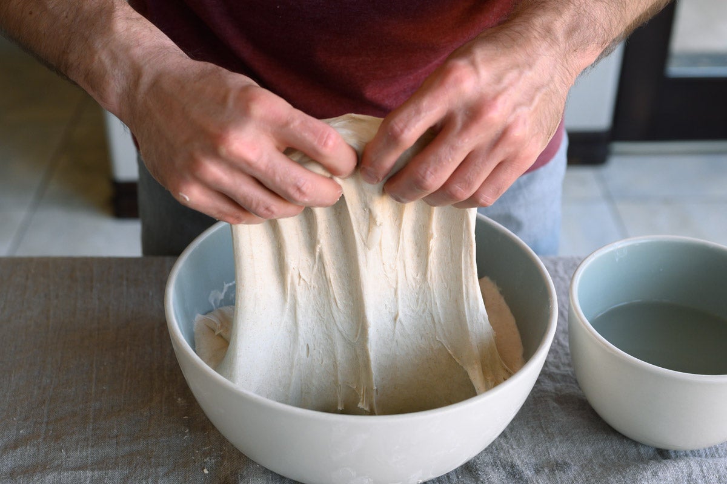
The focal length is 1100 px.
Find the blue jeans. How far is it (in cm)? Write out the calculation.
Position in the image: (507, 210)
Opposite edges: (141, 219), (560, 204)
Size in pixels = sqrt((560 - 141)^2 + (219 - 204)^2) = 419 px
True size: about 36.9 cm
Distance from the camera = focal length * true size / size in pixels = 1100 * 36.9 / 419 = 96.9 cm
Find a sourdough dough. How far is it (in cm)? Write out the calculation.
Position in the image: (491, 294)
Opposite edges: (194, 334), (514, 326)
Size in pixels = sqrt((514 - 194)^2 + (334 - 326)^2) = 320 px
True size: about 21.6 cm
Distance from the camera = focal length * true size / size in pixels = 1100 * 21.6 / 320 = 74.2 cm
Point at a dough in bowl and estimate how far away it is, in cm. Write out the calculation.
Position in the image: (362, 302)
Opposite edges: (235, 287), (486, 317)
Size in pixels = sqrt((486 - 235)^2 + (317 - 287)^2) = 253 px
True size: about 16.1 cm
Distance from the camera = focal length * true size / size in pixels = 1100 * 16.1 / 253 = 70.0 cm
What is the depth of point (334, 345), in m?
0.703
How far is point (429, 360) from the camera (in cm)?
71.2
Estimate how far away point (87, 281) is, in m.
0.835
